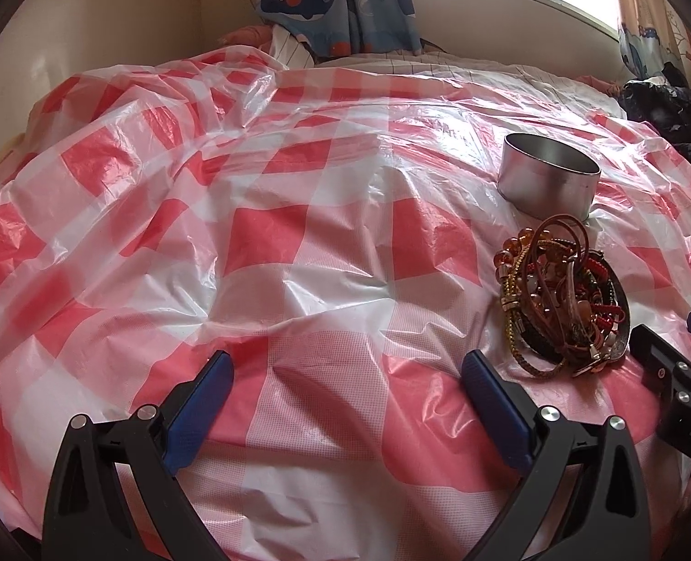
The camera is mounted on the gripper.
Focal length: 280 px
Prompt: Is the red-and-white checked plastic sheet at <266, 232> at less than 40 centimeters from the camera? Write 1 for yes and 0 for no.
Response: 1

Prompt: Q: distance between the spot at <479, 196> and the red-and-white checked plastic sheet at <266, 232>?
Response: Around 15.8 centimeters

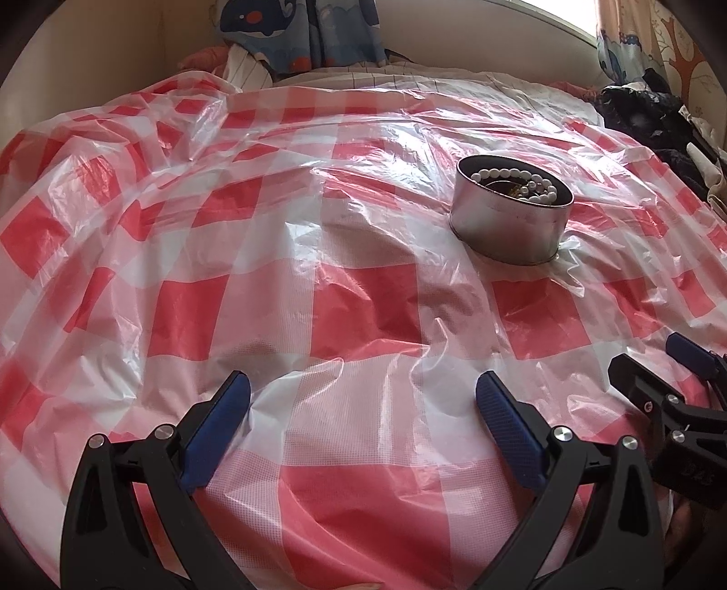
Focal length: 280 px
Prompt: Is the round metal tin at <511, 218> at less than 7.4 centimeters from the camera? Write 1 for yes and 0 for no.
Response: 0

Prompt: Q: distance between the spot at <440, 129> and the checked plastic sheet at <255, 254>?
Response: Around 30.1 centimeters

